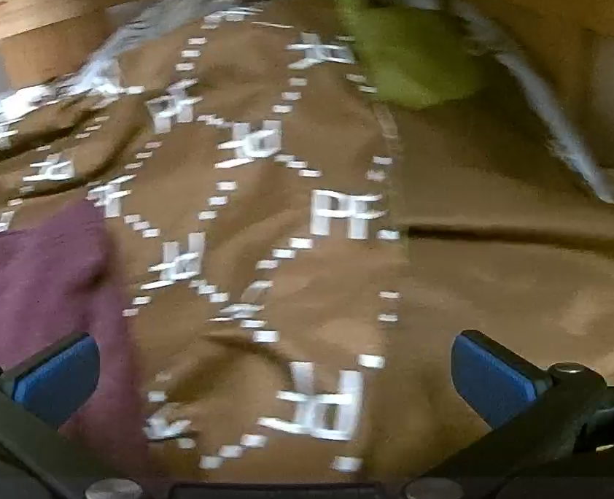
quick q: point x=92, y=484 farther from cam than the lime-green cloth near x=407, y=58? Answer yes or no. no
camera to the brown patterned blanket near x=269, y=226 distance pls about 0.248 meters
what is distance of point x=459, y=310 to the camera about 0.213 meters
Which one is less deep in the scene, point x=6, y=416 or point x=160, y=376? point x=6, y=416
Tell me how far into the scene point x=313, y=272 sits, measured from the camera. about 0.222 meters
